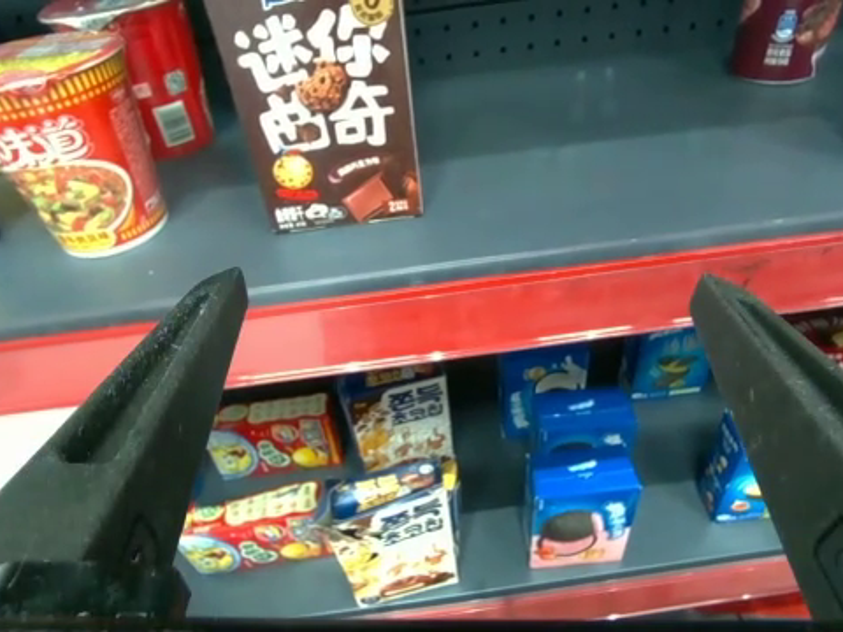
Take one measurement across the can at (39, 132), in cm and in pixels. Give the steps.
Physical span ≈ 11.7 cm
Opposite edges: (15, 40), (71, 253)
Span in pixels = √((71 - 15)² + (253 - 40)²) = 220 px
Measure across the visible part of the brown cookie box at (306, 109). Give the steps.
Physical span ≈ 8.6 cm
Opposite edges: (241, 116), (409, 100)
Span in pixels = √((409 - 241)² + (116 - 100)²) = 169 px
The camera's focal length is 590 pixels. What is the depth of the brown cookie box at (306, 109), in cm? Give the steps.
Depth = focal length × physical span / span in pixels = 590 × 8.6 / 169 = 30.0 cm
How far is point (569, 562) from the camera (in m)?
0.584
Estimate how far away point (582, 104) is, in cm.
45.5
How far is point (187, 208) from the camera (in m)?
0.378
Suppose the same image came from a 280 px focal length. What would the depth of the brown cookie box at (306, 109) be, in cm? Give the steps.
Depth = focal length × physical span / span in pixels = 280 × 8.6 / 169 = 14.2 cm
